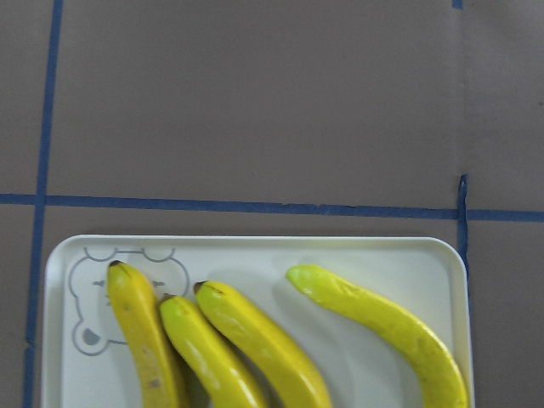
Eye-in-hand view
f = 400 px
So how far away from us is the surface at (327, 127) in this picture? Roughly is fine. Say it as you would aloud. Thirty-nine centimetres.
So how far away from us is the surface at (308, 365) in this picture? Roughly is fine. Say it as you would aloud. Thirty-four centimetres.
So how far away from us is the surface at (274, 181) in this picture? Roughly is fine. Say it as you would aloud. Thirty-eight centimetres.
So how far away from us is the surface at (115, 375) in this picture? Roughly is fine. Say it as you would aloud. Thirty-seven centimetres.
